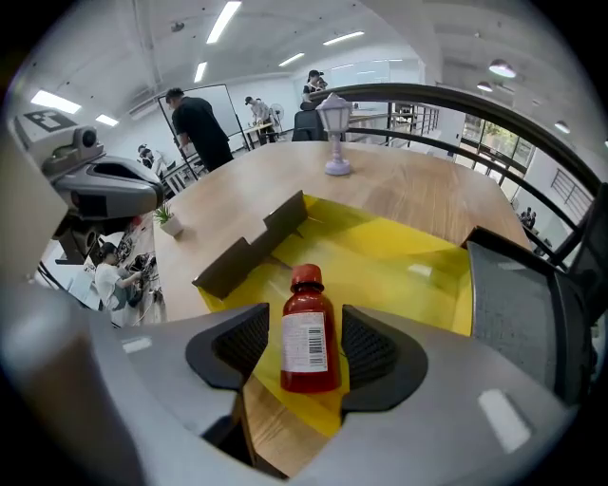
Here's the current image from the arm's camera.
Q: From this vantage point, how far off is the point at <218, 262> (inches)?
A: 6.0
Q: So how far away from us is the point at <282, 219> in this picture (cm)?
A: 20.8
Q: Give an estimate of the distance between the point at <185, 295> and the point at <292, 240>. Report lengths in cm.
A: 20.1
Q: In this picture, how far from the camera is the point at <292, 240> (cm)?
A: 22.2
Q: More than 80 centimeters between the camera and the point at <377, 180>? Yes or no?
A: No.
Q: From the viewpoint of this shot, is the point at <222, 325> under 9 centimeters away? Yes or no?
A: Yes.
